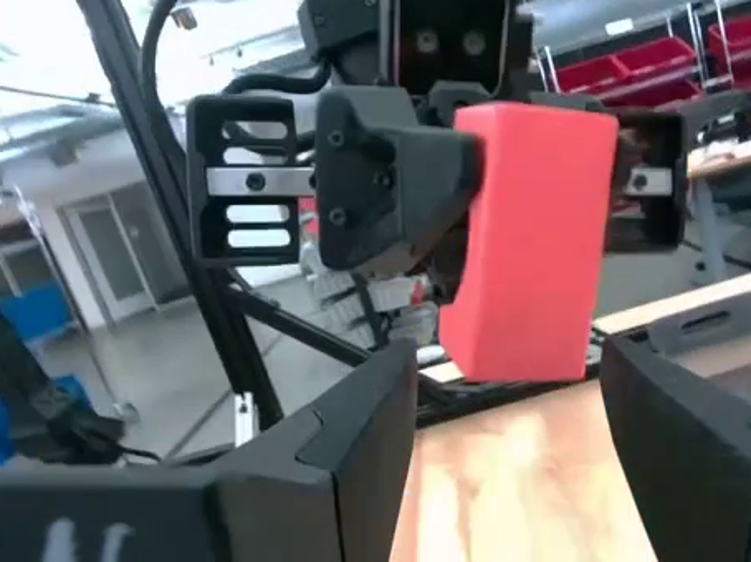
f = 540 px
Which way is the block from the hand, and how far along each of the hand's axes?
=> 0.005 meters right, 0.016 meters up, 0.012 meters forward
